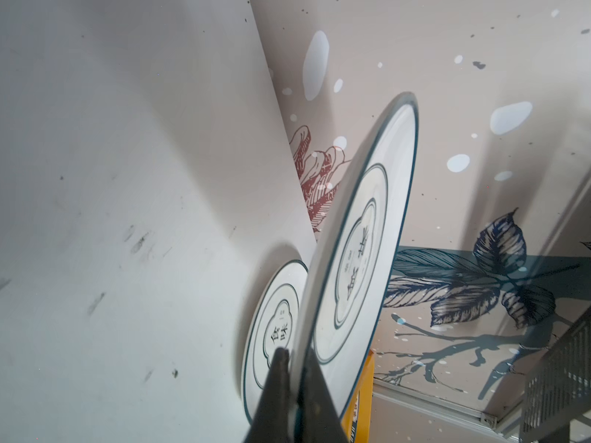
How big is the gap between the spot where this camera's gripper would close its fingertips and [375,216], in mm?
83

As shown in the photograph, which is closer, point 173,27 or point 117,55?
point 117,55

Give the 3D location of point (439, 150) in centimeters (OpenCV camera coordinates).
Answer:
(17.0, -7.9, 29.4)

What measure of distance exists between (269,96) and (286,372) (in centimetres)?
26.4

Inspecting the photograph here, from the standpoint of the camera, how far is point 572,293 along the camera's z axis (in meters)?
0.376

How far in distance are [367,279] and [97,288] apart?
0.503 feet

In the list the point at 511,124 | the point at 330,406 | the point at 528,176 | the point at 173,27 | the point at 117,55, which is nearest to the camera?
the point at 330,406

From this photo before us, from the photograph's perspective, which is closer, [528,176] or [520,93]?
[520,93]

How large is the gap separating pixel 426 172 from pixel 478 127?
0.228 ft

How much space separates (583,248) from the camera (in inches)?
12.72

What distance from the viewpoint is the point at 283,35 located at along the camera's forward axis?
25.7cm

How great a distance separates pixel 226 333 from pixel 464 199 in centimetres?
32.6

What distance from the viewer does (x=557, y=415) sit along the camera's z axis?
0.324 m

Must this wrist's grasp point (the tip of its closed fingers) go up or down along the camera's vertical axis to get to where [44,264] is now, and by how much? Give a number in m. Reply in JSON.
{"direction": "up", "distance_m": 0.031}

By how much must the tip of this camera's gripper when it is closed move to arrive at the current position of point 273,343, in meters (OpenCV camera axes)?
(-0.025, 0.090, 0.211)

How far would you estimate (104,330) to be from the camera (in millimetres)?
137

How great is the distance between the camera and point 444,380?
705mm

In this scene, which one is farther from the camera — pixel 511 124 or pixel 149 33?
pixel 511 124

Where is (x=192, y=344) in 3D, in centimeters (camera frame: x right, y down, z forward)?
(-8.1, 9.1, 19.7)

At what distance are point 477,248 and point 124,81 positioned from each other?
453mm

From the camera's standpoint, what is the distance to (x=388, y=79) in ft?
0.851

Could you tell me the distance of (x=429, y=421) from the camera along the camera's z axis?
0.778 meters

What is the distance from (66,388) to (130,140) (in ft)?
0.405

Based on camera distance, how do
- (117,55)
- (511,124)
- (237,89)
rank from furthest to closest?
(511,124), (237,89), (117,55)

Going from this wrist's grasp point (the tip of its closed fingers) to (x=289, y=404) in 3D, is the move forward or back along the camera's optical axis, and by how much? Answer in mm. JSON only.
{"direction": "back", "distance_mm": 26}

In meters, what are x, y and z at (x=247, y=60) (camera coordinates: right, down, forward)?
(-0.046, -0.145, 0.235)

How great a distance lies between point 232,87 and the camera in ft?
0.715
